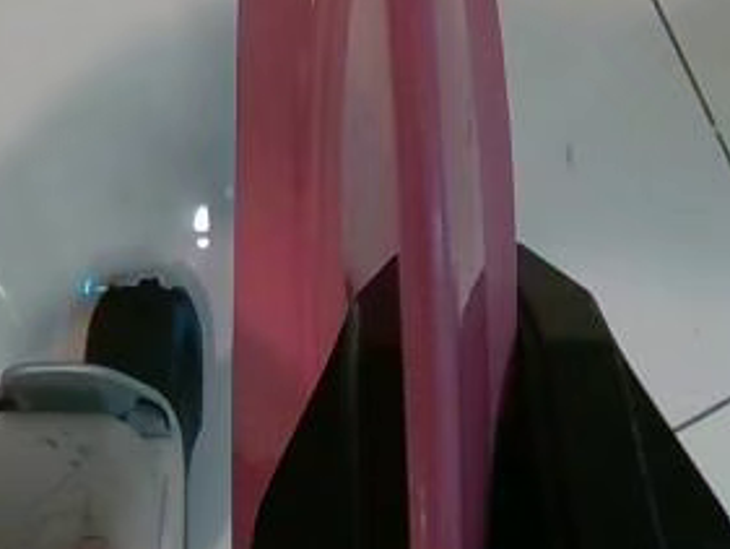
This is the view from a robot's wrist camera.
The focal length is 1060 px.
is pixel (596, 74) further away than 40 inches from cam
no
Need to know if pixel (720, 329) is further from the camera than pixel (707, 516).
yes
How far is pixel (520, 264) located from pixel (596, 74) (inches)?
Around 25.3 inches, point to point.
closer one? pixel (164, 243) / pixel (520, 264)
Pixel (520, 264) is nearer the lens.
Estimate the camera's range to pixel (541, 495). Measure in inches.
It's 2.9 inches away.
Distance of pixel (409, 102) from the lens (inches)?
That's 2.6 inches.
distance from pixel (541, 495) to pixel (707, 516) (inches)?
Best guess: 0.4 inches.
